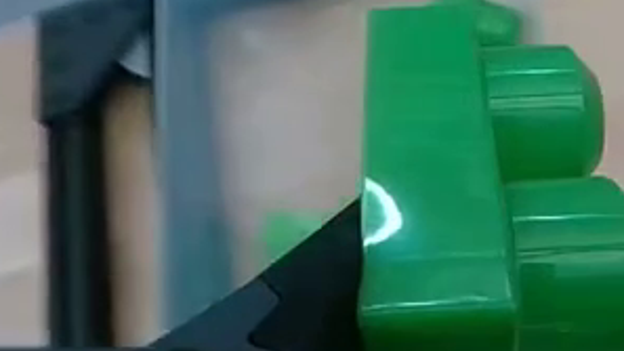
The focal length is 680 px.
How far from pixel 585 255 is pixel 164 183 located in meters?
0.250

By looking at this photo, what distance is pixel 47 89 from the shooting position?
34.8cm

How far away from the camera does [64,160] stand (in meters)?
0.338

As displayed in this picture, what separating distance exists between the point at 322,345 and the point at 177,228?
0.811ft

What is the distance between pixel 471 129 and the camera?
9.7cm

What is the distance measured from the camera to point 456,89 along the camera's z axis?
0.338ft

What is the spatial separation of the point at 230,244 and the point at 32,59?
0.162m

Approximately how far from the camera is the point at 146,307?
1.055 feet

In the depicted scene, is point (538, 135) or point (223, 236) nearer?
point (538, 135)

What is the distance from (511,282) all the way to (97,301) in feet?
0.891

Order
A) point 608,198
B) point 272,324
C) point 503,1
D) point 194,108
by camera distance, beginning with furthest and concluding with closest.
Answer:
point 194,108 > point 503,1 > point 608,198 > point 272,324

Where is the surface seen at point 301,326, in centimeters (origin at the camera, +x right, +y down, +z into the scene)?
(-0.1, 1.4, 6.7)

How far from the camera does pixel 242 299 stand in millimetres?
74

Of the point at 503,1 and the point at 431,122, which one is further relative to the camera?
the point at 503,1

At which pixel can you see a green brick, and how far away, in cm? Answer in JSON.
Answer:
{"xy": [475, 240], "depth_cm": 8.3}

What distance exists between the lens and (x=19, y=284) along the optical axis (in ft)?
1.152

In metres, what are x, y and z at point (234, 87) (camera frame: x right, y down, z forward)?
(-0.036, -0.043, 0.338)

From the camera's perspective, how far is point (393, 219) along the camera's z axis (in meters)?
0.088
